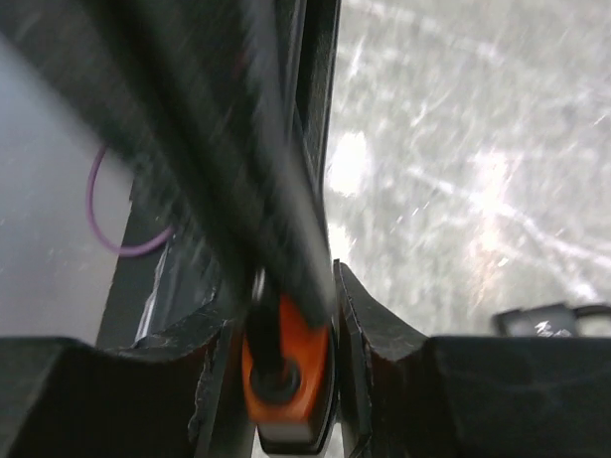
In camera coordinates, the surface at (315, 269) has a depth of 0.068 metres.
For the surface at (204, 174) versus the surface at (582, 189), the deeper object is the surface at (582, 189).
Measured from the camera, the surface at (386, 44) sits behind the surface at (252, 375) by 0.303 metres.
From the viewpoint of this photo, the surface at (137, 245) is 0.404 metres away.
